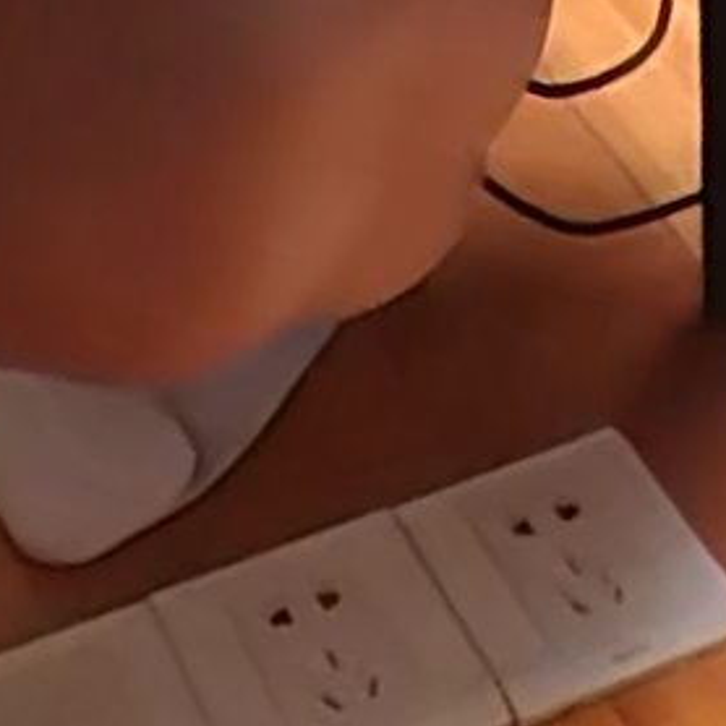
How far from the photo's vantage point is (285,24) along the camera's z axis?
0.940ft

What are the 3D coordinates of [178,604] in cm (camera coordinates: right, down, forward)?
(-5.9, 7.8, 59.3)

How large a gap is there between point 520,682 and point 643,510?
7.9 cm

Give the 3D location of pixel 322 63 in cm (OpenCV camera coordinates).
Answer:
(-0.6, -4.7, 29.3)

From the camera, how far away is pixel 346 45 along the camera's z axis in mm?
296

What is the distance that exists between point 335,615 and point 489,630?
0.049 metres

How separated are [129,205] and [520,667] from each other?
0.333 m

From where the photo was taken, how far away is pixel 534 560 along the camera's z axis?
0.605 metres

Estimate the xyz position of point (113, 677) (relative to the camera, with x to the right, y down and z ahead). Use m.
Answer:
(-0.078, 0.098, 0.572)

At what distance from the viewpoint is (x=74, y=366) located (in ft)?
0.986

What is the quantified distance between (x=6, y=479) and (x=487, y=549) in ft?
0.538

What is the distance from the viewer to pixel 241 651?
1.908ft

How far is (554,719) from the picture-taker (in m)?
0.575

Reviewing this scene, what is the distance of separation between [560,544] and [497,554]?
0.069 ft

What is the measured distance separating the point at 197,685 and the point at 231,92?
324 mm

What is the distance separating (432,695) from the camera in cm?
57.1

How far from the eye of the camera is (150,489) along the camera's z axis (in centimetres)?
62.9

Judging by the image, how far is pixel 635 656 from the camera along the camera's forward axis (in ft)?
1.913
